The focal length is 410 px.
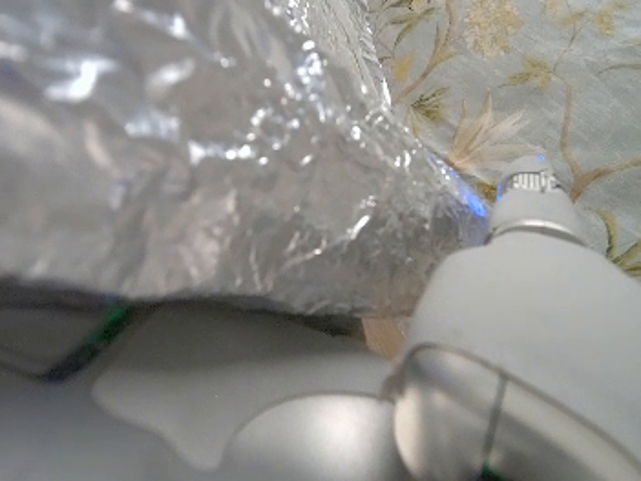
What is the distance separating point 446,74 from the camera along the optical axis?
0.557m

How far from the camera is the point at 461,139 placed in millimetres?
528

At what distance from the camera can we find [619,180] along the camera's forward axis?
0.424 metres

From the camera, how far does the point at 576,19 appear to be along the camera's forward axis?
47.4 cm

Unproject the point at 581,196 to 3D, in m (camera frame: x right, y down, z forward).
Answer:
(0.281, -0.044, 0.441)

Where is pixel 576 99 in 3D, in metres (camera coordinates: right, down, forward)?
(0.290, -0.148, 0.458)

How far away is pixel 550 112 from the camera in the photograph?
471 mm

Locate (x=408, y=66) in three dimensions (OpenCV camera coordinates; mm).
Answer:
(131, -241, 599)

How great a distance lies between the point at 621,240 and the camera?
1.360ft

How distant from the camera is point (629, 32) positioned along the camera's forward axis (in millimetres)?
441

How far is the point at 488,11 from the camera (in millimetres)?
536

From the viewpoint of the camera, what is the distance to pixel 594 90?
0.449 meters
